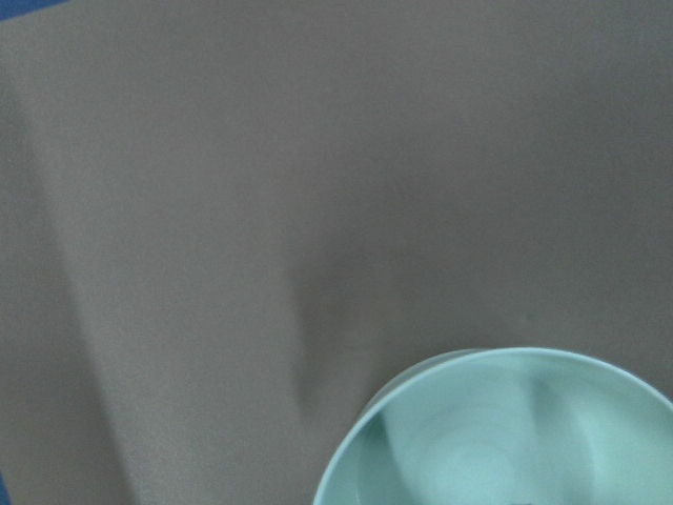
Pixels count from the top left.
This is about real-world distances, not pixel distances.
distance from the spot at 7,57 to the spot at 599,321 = 23.4 centimeters.
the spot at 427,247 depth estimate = 17.7 centimeters.
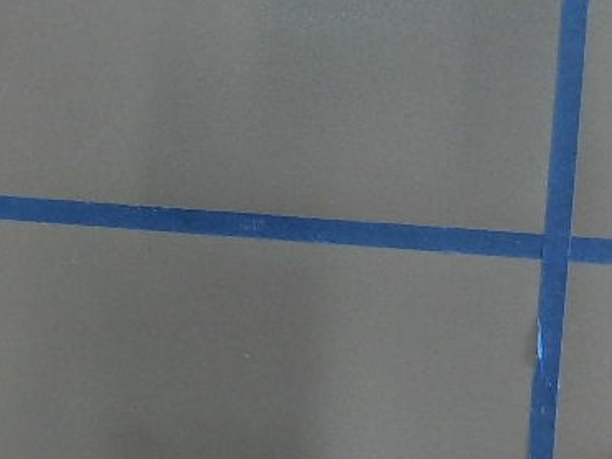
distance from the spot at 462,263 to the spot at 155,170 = 12.9 centimeters.
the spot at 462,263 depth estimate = 30.4 centimeters.
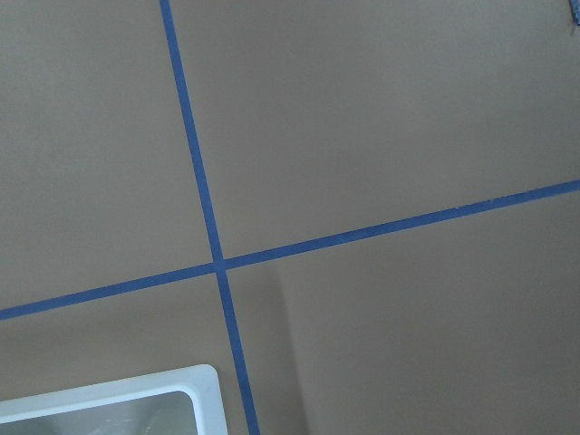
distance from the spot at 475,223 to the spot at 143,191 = 32.0 centimeters.
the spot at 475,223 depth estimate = 39.8 centimeters.
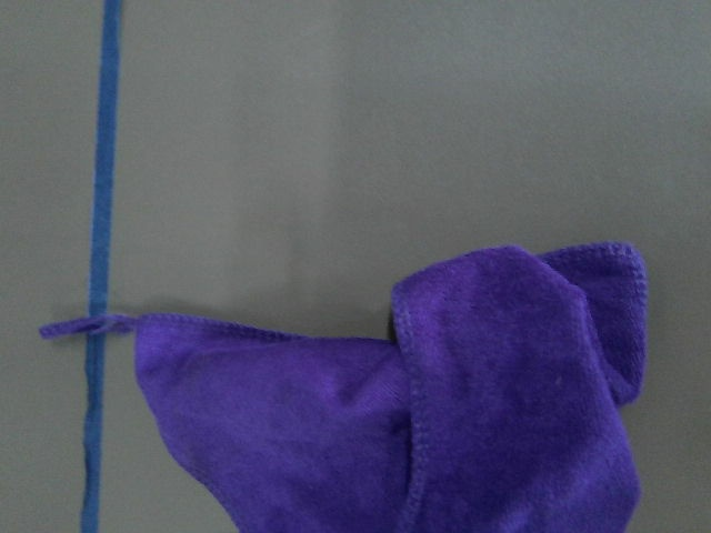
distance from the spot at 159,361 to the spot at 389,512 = 11.2 centimeters.
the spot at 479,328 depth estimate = 18.0 centimeters.
